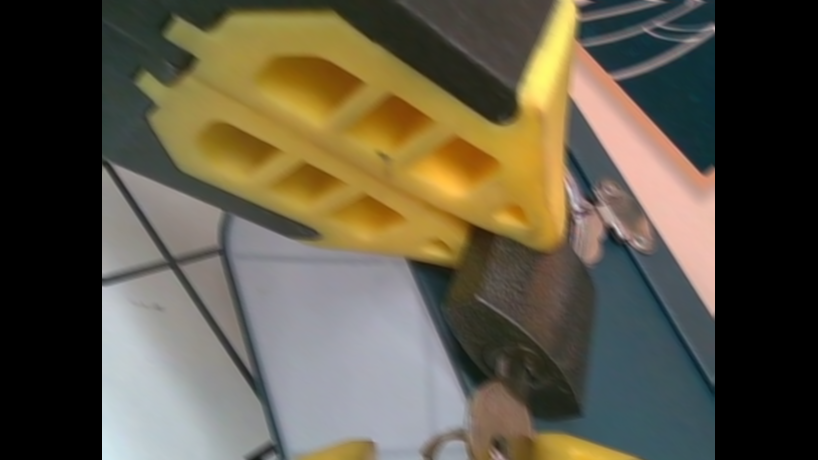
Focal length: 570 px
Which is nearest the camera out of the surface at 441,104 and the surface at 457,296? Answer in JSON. {"result": "surface at 441,104"}
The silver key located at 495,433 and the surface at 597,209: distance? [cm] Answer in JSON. {"result_cm": 7.4}
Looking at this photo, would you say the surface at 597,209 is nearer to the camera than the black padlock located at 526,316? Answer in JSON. {"result": false}
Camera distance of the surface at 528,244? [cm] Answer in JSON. {"result_cm": 9.4}
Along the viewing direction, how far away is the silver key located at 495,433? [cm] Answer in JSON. {"result_cm": 8.4}
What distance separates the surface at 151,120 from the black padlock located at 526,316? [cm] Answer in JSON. {"result_cm": 6.0}
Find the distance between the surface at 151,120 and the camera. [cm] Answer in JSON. {"result_cm": 7.5}
